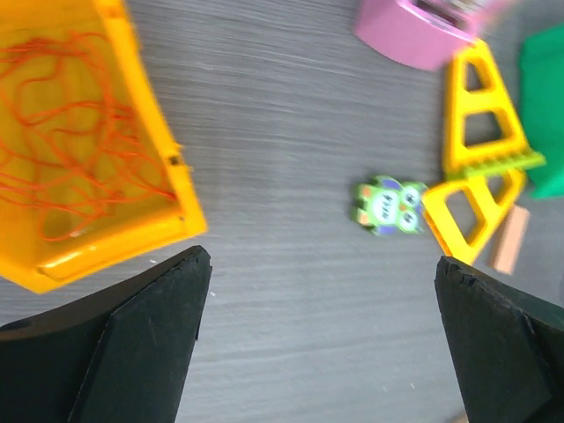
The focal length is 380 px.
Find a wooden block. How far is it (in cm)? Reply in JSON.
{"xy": [507, 247], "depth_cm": 42.4}
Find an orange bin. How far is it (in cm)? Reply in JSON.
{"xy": [76, 198], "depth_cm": 28.1}
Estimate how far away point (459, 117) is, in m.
0.367
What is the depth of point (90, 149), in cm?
28.0
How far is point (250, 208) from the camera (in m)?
0.331
